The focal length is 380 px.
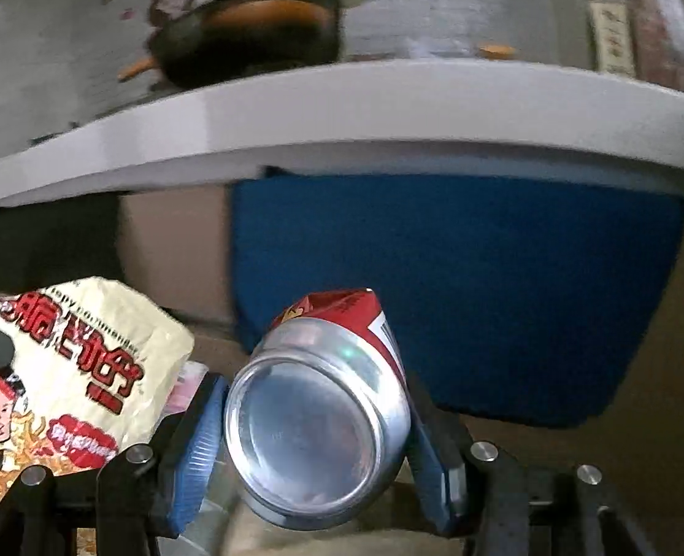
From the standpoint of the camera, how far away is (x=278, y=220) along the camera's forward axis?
0.974ft

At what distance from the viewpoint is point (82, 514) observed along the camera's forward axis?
5.6 centimetres

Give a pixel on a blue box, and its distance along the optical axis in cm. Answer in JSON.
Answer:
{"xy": [454, 288], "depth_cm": 27.8}

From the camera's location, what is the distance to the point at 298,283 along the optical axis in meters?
0.313

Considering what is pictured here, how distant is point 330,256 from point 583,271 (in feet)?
0.652

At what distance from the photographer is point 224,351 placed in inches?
15.09

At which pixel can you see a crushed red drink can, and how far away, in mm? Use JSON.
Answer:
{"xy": [319, 417], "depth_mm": 96}

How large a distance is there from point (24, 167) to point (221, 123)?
12.85 inches

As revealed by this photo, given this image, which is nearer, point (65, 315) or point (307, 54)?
point (65, 315)

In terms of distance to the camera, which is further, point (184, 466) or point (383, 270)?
point (383, 270)

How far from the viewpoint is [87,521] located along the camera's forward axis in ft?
0.185

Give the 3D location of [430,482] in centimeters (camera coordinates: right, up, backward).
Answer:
(2.2, -4.8, -7.9)

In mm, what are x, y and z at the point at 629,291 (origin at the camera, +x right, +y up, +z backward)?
(228, -10, -236)

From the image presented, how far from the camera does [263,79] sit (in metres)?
0.233

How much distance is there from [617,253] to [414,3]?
0.702m

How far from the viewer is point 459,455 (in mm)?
79

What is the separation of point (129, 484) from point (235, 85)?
10.11 inches

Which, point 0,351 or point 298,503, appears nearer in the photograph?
point 298,503

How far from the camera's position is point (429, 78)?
20.6 centimetres
